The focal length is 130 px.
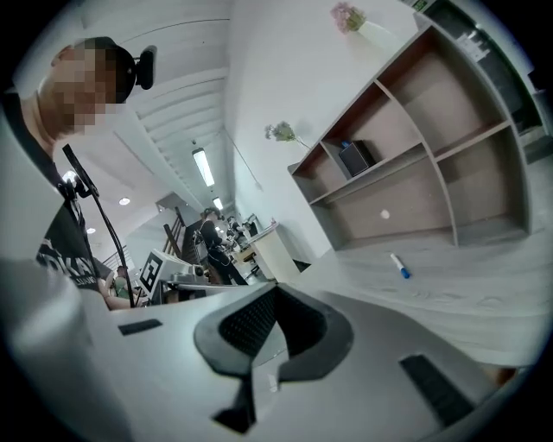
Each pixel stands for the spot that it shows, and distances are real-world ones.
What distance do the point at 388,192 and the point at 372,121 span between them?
0.695 ft

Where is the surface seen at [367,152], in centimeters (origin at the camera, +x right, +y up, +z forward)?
(25.8, 19.7, 31.4)

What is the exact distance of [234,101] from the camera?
0.845m

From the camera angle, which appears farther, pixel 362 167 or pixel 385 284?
pixel 362 167

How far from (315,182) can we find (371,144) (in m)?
0.292

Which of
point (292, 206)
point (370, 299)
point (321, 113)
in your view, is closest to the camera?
point (370, 299)

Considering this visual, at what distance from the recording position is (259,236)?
3.525 feet

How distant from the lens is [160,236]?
2522mm

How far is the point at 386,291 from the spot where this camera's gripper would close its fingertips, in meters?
0.280

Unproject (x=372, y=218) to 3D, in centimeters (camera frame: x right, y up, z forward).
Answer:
(34.4, 0.4, 42.1)

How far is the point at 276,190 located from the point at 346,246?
0.727 m

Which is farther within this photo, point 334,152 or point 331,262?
point 331,262

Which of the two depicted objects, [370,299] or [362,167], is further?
[362,167]

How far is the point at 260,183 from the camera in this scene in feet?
4.190

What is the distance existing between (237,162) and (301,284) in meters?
1.613

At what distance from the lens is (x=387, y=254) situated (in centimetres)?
31.2

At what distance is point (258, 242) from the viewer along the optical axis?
42.37 inches

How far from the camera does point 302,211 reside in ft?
2.913

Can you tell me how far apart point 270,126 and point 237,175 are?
5.028 feet

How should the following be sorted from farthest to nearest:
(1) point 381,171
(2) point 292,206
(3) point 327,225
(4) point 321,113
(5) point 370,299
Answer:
(2) point 292,206 → (3) point 327,225 → (4) point 321,113 → (1) point 381,171 → (5) point 370,299

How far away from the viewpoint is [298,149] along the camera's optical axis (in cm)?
61.4

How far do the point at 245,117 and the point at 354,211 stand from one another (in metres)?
1.011

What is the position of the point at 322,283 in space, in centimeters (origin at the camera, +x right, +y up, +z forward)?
(14.5, -21.0, 39.7)

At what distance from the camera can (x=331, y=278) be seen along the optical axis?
39.5cm

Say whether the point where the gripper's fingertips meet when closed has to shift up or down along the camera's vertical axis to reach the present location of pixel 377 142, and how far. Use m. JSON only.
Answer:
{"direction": "up", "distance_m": 0.273}

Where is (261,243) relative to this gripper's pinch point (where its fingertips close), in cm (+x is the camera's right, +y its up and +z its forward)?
(-13.9, -14.7, 97.6)

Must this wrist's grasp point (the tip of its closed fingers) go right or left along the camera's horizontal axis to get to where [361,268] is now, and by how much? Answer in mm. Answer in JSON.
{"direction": "right", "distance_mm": 252}
